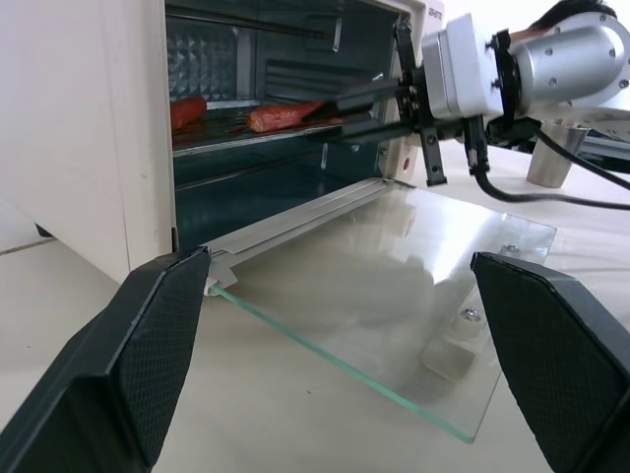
Can you measure pixel (469, 72) to pixel (505, 288)? [millimetres] Digits only.
159
Pixel (131, 155) — depth? [millimetres] Digits only.
175
Report the depth value at pixel (114, 187). [millimetres] Digits only.
191
Tell me how far into the scene pixel (255, 114) sits, measured from the camera. [millimetres] Digits only.
286
How far into the scene is pixel (505, 288), counting from the camera? [millimetres] Digits only.
86
Where along the depth axis is pixel (469, 72), counting from the camera? [millimetres] Digits only.
204
Looking at this photo, what's the depth of pixel (85, 343)? [millimetres] Digits only.
60
How far away from the viewer does pixel (542, 57) sit? [millimetres] Digits only.
221
